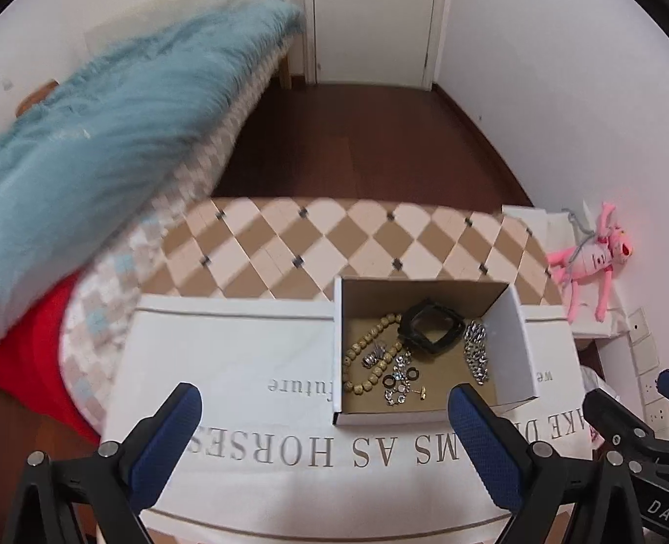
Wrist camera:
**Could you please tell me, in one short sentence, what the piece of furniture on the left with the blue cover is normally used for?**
It is normally used for sleeping or resting.

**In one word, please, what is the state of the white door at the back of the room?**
Shut

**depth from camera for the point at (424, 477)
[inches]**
roughly 8.8in

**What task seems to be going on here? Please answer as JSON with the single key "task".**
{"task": "picking up or placing accessories in a small box on the table"}

